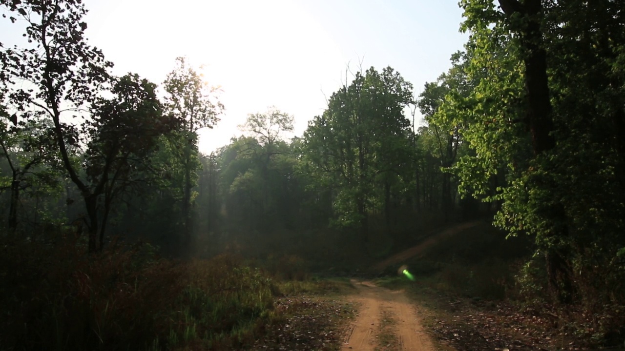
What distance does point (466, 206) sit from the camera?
140 ft

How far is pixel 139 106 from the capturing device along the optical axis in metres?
13.3

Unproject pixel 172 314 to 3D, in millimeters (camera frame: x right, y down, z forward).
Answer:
(-2815, 2785, 8242)

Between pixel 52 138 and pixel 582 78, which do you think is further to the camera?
pixel 52 138

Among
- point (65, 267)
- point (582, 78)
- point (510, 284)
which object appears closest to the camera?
point (65, 267)

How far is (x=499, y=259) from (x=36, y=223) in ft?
78.7

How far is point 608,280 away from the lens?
7.93m

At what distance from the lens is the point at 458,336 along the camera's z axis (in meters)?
8.77

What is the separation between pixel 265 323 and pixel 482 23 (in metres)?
9.95

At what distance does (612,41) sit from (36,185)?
20.8 m

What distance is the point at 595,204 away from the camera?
9203 mm

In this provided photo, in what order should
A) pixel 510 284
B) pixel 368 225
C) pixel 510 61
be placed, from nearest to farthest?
pixel 510 61
pixel 510 284
pixel 368 225

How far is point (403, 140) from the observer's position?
35.1 metres

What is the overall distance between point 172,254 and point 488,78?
34.3 metres

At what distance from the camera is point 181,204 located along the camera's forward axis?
43250mm

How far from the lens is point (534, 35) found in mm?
10578

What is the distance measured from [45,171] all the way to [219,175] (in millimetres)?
59615

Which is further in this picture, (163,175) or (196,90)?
(196,90)

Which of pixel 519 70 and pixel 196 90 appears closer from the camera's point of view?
pixel 519 70

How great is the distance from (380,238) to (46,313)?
3313 centimetres

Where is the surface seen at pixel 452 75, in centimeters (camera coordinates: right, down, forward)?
(1434, -1028, 4212)

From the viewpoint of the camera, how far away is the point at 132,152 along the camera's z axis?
1349 cm

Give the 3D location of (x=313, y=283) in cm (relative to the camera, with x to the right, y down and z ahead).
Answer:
(6, 502, 1908)
